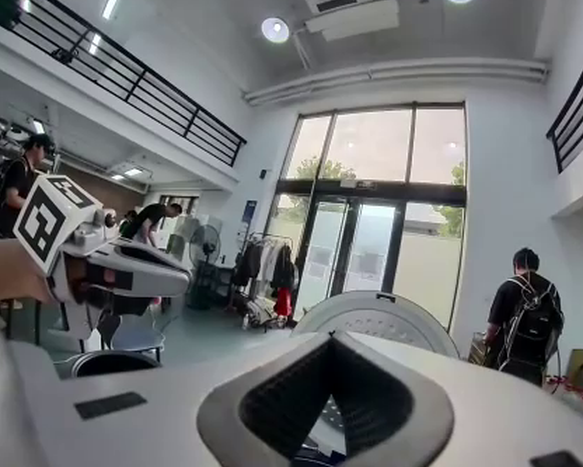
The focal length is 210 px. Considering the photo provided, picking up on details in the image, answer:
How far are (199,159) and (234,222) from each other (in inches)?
56.85

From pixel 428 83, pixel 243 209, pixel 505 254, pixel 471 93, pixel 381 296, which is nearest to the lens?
pixel 381 296

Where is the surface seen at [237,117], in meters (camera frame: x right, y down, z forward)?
(-1.369, -2.759, 4.756)

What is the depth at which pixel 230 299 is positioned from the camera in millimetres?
3807

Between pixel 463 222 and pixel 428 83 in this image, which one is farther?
pixel 428 83

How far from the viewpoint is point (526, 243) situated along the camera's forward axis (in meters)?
1.603

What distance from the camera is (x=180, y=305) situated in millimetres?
3485

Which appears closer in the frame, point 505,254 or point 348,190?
point 505,254

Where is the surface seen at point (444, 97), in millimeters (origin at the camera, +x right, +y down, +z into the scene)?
(2597, -2436, 2704)

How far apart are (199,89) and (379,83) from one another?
3.610 metres

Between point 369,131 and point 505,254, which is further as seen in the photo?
point 369,131

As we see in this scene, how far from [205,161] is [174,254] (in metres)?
2.109

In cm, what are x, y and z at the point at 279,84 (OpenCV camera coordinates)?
(-36.9, -324.5, 413.7)

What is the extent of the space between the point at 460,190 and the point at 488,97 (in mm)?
1780

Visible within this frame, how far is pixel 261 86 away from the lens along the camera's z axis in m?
4.896

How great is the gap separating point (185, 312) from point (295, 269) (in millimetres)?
1899

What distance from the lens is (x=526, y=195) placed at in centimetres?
167.0

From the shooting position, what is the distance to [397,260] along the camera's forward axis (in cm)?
278.9

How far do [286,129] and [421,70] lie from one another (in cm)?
290.2

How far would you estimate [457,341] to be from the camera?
6.174ft

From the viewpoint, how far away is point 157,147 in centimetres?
340.1

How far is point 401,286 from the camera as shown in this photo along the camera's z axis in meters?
2.672

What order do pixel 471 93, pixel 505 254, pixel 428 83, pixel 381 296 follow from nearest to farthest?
pixel 381 296, pixel 505 254, pixel 471 93, pixel 428 83
